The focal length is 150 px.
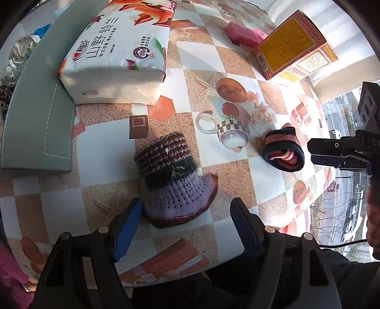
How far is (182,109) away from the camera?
6.59 inches

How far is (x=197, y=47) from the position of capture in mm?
184

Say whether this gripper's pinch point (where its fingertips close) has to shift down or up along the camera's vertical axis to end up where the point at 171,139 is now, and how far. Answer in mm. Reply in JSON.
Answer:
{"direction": "up", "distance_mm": 54}

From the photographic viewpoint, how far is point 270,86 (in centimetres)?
22.3

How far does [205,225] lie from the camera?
0.505ft

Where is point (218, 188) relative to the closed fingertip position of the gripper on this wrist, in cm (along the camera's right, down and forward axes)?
(3.7, -0.4, 3.4)

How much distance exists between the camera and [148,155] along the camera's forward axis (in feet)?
0.390

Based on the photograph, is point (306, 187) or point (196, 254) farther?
point (306, 187)

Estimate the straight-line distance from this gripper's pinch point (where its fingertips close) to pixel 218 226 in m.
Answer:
0.063

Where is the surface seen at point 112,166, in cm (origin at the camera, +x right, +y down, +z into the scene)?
(-7.7, 0.4, 13.9)

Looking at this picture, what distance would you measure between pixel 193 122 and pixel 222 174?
0.230 ft

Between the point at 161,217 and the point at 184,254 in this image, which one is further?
the point at 184,254

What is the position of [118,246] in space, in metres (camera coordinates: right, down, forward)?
(-0.037, 0.046, 0.064)

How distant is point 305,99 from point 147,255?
18.64 inches

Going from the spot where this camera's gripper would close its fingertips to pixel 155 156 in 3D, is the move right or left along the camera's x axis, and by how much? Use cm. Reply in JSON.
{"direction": "left", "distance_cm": 2.5}

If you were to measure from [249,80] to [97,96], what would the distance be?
0.754 ft

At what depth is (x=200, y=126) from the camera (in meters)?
0.172

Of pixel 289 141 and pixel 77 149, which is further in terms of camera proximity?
pixel 289 141

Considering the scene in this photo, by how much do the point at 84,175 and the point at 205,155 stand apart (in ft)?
0.451

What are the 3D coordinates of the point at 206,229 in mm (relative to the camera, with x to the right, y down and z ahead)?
(23, 77, 154)

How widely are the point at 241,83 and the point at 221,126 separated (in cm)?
9.4

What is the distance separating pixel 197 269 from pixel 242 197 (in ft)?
0.361

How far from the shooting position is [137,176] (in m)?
0.144

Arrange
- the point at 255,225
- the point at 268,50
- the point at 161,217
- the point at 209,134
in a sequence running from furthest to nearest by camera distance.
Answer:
the point at 268,50 > the point at 209,134 > the point at 161,217 > the point at 255,225

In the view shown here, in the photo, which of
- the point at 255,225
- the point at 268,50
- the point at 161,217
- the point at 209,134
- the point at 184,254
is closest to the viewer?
the point at 255,225

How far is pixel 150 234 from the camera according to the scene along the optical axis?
0.446ft

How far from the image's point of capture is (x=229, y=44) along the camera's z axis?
0.206 metres
